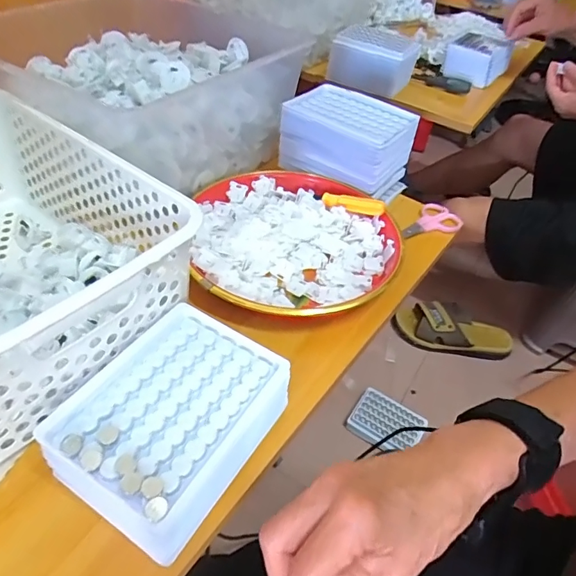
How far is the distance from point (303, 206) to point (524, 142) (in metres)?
0.94

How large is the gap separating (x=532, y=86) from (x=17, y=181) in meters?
2.34

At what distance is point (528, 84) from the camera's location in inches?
83.27

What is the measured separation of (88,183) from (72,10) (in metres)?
0.37

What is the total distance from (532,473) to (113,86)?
48.2 centimetres

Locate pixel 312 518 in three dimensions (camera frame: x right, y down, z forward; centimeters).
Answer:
(1.2, 11.7, 23.2)

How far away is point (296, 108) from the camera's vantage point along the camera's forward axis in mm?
512

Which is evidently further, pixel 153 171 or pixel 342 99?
pixel 342 99

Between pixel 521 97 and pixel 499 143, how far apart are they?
3.845ft

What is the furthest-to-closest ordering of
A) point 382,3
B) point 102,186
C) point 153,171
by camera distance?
point 382,3
point 153,171
point 102,186

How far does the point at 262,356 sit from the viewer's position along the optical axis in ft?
1.06

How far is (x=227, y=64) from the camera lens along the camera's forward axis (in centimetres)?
55.7

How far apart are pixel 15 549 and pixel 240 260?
26.7 cm

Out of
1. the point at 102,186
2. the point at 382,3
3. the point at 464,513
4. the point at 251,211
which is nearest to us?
the point at 464,513

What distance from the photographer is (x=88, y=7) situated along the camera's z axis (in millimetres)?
615

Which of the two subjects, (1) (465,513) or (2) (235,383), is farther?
(2) (235,383)

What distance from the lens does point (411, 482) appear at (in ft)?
0.79

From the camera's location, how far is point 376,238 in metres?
0.48

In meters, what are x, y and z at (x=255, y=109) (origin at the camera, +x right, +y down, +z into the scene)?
(-0.036, -0.200, 0.512)

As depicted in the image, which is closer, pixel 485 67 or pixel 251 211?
pixel 251 211

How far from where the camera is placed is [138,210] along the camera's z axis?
0.37m

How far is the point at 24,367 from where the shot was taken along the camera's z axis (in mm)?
254

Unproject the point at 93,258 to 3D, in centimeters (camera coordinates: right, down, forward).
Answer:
(-17.0, -2.6, 40.0)
